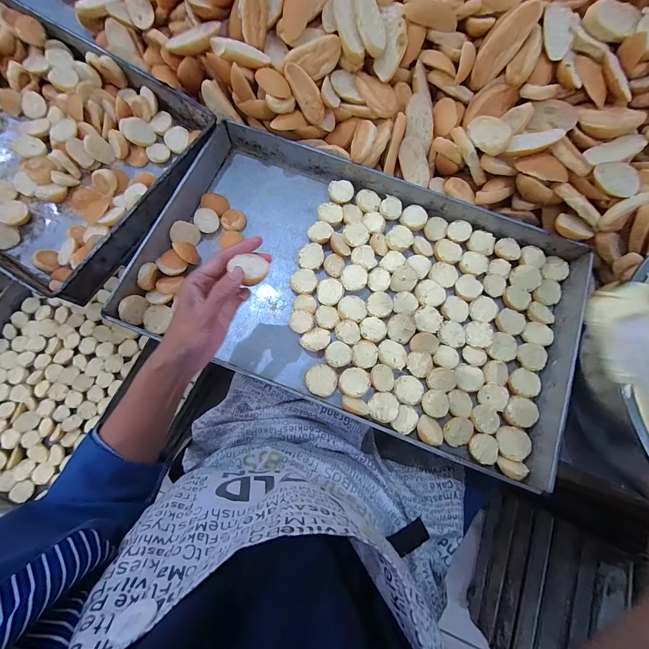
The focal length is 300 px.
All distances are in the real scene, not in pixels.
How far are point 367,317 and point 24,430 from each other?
0.813 metres

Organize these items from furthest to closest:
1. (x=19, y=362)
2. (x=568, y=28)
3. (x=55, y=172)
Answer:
(x=19, y=362)
(x=55, y=172)
(x=568, y=28)

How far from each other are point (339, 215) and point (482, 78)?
0.947 feet

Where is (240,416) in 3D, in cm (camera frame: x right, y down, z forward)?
(-12.4, 13.6, 44.0)

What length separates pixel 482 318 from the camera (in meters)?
0.456

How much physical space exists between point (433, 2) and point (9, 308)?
3.451ft

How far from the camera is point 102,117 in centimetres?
50.0

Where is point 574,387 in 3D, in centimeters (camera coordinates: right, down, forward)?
(32.8, 8.3, 39.1)

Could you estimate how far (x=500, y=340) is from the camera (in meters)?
0.446

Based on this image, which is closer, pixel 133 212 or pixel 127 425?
pixel 127 425

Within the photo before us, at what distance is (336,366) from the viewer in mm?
422

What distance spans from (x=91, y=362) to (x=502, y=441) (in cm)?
85.9

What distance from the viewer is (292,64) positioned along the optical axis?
0.429 m

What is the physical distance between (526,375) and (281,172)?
512 millimetres

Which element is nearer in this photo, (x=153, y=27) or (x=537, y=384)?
(x=537, y=384)

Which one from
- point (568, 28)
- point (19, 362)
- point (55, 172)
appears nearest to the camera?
point (568, 28)

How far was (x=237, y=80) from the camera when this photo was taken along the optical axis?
0.424m

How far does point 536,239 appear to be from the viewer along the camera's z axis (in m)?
0.467

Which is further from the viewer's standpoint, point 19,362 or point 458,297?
point 19,362

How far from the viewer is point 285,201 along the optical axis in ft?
1.667

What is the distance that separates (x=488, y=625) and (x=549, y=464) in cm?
69.9

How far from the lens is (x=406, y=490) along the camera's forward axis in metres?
0.437

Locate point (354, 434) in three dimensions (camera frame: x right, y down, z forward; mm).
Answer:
(52, 188, 510)
